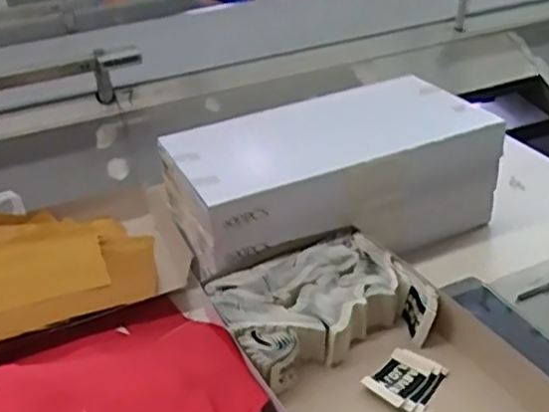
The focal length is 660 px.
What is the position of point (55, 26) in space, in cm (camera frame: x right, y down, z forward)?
(-50.9, -41.6, 152.3)

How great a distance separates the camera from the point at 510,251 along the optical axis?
702mm

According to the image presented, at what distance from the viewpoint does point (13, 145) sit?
108.1cm

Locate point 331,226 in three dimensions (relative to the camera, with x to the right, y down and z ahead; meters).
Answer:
(0.053, 0.019, 0.613)

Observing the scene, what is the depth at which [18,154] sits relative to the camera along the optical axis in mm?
1068

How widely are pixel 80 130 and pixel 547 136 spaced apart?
135.8cm

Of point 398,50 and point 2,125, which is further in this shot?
point 398,50

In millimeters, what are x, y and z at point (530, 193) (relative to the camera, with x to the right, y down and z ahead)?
(294, -14, 768)

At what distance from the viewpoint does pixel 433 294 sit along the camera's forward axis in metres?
0.550

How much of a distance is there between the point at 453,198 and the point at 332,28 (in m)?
1.105

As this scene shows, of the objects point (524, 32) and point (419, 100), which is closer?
point (419, 100)

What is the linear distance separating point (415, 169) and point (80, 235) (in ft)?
1.152

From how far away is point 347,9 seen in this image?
5.666 ft

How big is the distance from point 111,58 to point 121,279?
22.67 inches

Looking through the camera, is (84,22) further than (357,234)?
Yes

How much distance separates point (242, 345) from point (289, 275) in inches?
3.83

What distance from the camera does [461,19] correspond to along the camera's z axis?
4.634 feet

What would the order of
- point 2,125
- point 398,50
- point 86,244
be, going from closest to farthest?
point 86,244
point 2,125
point 398,50

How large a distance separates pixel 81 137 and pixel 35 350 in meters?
0.591

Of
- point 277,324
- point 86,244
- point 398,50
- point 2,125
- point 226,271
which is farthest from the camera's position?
point 398,50

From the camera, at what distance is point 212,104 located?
3.788ft

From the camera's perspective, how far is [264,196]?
575 millimetres

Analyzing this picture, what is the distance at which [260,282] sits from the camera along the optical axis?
1.884 ft
